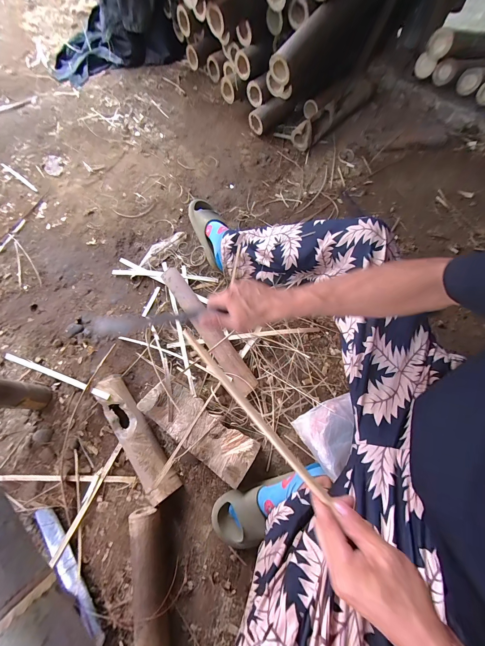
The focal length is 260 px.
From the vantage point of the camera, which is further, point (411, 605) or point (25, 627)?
point (25, 627)

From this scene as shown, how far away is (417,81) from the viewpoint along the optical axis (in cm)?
100.8

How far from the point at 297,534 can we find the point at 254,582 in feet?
0.316

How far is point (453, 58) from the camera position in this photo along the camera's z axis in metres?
0.893

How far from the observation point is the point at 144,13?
0.946m

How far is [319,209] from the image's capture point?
914mm

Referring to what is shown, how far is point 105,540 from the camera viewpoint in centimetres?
57.9

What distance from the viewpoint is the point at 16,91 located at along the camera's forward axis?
115.0cm

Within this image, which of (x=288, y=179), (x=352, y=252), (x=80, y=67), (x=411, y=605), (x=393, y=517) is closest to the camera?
(x=411, y=605)

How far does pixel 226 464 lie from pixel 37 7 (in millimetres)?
2371

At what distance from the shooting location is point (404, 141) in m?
0.983

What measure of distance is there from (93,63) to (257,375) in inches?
61.47

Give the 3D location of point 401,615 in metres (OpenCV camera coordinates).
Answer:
(0.132, 0.243, 0.218)

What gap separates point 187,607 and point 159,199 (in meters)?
1.116

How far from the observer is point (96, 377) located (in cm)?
70.5

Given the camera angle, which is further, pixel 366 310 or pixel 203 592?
pixel 203 592

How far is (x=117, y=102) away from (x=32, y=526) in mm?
1467

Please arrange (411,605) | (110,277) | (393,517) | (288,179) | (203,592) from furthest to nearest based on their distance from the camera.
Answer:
(288,179), (110,277), (203,592), (393,517), (411,605)

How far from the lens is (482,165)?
0.981 metres

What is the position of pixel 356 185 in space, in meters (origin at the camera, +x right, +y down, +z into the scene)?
(0.419, -0.505, 0.962)

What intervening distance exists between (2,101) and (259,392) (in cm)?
164.4

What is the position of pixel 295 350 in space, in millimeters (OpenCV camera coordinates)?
(141, 72, 700)

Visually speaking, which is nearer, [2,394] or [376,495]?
[376,495]
